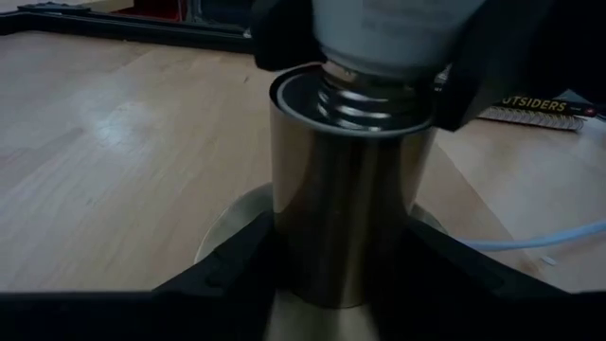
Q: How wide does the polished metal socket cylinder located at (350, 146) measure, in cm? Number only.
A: 3.6
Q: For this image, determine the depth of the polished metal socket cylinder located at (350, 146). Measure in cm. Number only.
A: 6.0
